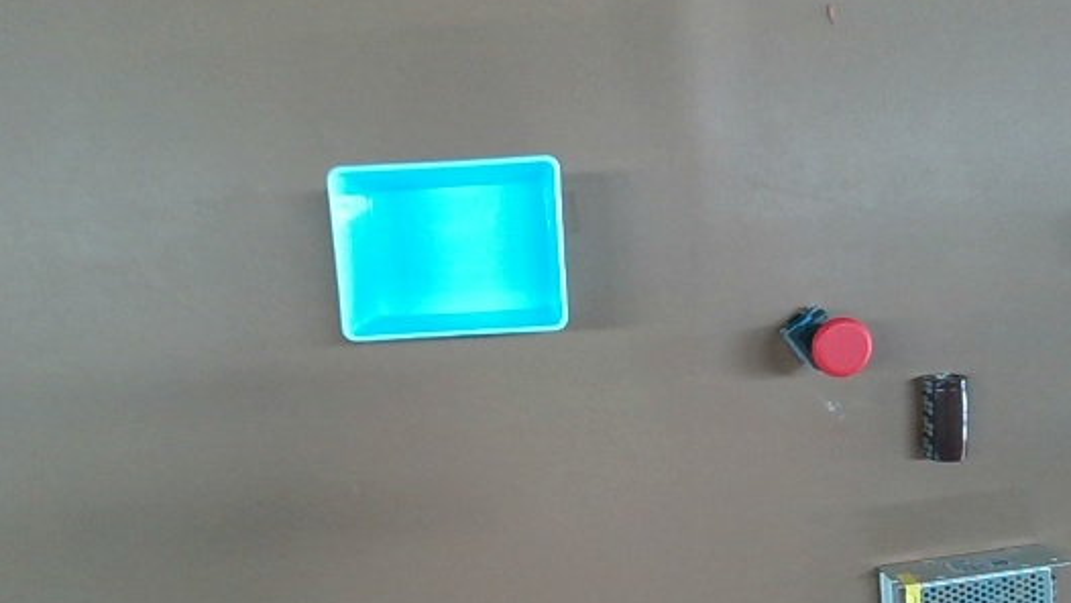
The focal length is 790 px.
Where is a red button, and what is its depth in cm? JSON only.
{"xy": [843, 341], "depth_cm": 50.5}
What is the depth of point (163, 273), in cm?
56.5
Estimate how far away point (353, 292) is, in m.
0.514
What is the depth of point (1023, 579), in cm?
57.8
